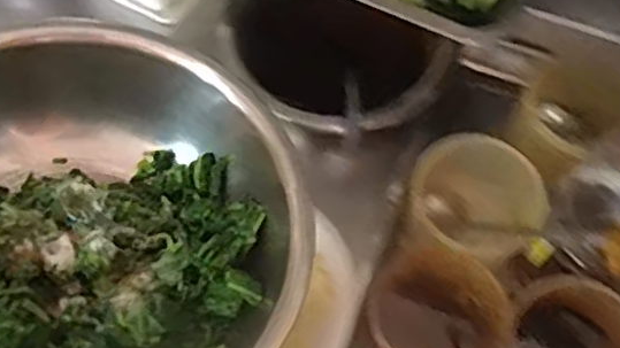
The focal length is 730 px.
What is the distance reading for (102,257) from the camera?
596mm

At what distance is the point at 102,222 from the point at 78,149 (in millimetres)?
137

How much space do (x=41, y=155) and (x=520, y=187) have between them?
18.90 inches

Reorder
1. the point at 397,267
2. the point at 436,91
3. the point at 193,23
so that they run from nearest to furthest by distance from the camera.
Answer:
the point at 397,267
the point at 436,91
the point at 193,23

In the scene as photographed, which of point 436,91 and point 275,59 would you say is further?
point 275,59

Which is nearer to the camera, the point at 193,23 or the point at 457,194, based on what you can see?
the point at 457,194

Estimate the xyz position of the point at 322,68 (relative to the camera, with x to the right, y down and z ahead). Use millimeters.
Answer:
(15, -142, 1006)

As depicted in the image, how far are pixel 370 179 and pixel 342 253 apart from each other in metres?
0.229

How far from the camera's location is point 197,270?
633mm

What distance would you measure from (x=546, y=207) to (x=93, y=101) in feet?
1.596

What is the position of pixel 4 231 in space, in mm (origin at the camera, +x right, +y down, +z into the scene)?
(-260, 49, 609)

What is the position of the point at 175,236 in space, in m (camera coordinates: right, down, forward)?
(-0.125, 0.058, 0.667)

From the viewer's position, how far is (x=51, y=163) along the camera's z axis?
0.722 m

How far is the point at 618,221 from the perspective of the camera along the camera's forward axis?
66.0 centimetres

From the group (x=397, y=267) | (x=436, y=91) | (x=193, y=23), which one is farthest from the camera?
(x=193, y=23)

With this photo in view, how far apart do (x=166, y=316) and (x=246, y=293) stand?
0.072 m

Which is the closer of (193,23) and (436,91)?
(436,91)

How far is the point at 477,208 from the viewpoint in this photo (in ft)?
2.635

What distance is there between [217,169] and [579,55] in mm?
395

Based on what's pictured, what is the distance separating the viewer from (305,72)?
1.009m

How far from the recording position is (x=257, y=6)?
0.959m

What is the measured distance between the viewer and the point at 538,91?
0.818m

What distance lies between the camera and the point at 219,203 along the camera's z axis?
0.700m
